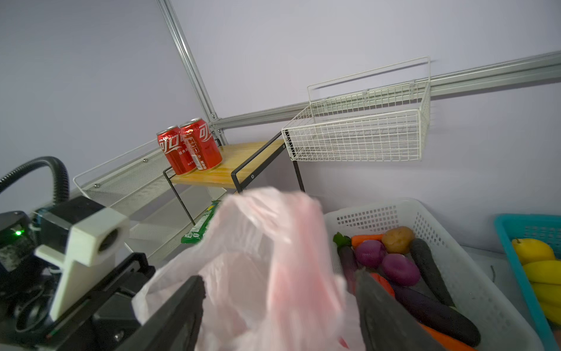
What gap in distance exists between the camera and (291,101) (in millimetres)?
592

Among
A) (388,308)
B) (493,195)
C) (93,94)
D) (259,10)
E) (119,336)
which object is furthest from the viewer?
(93,94)

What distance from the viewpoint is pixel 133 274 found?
0.197 m

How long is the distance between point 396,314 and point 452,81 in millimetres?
453

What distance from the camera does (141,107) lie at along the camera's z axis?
25.49 inches

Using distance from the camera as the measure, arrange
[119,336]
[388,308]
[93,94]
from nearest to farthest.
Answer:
[388,308] < [119,336] < [93,94]

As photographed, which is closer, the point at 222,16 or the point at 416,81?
the point at 416,81

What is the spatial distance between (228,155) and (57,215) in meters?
0.418

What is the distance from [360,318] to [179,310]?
0.253 feet

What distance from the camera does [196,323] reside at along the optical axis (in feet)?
0.292

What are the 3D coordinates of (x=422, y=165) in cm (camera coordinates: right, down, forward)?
(34.6, -2.3, 49.2)

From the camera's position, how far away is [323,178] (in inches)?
26.90

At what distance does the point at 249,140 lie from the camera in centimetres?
79.8

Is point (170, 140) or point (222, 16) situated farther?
point (222, 16)

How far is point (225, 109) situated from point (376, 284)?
0.790 m

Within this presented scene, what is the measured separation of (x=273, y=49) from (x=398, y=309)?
60.1 centimetres

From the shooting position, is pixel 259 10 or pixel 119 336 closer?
pixel 119 336

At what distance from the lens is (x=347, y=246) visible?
0.565 meters

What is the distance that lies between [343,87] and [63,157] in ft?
2.465

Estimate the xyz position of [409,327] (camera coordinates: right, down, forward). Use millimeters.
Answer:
(40, 44, 64)

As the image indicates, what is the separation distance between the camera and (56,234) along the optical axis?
0.135 meters

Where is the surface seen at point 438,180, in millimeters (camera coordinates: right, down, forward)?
(382, 10, 487)

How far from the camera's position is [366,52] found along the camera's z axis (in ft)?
1.396
